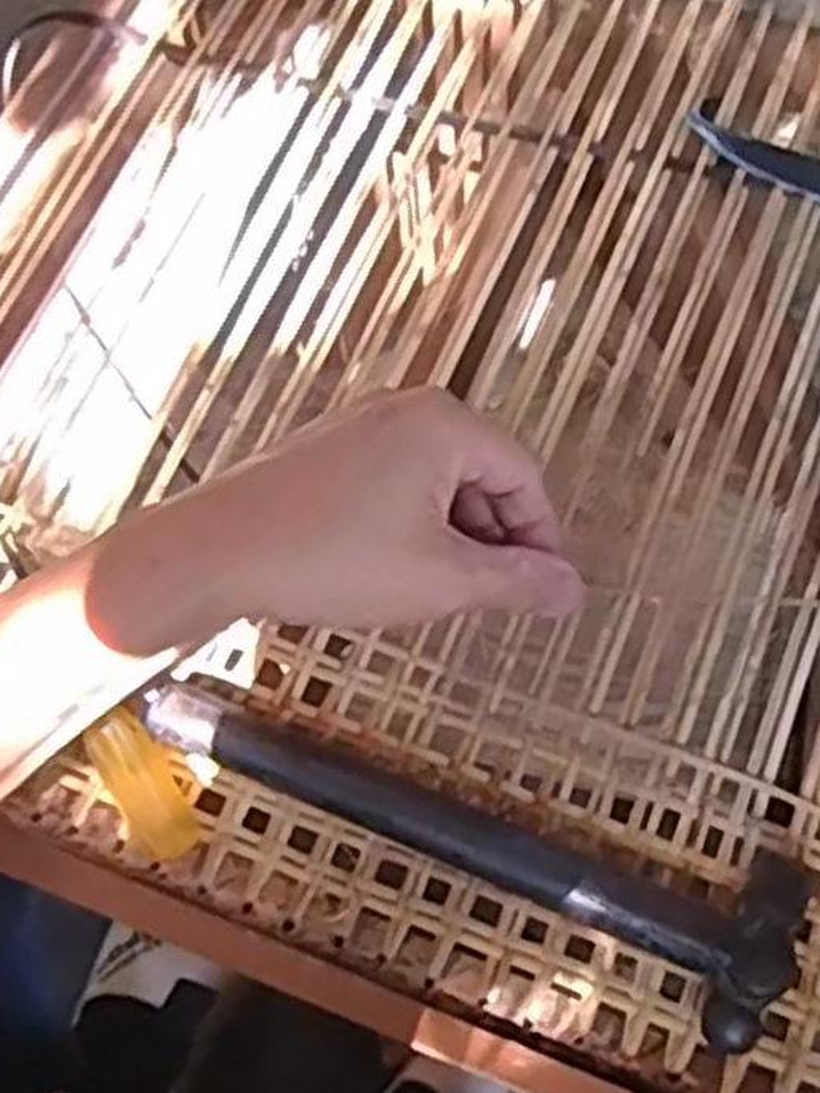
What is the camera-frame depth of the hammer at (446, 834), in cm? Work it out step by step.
Edge pixels: (150, 690), (764, 1033)
Physical size across the view ≈ 22.6 cm
Apparent size = sqrt((764 - 150)^2 + (1033 - 690)^2) = 703 px
Focal length ≈ 1100 px
Distance from the camera = focal length * physical size / apparent size = 1100 * 22.6 / 703 = 35.4 cm
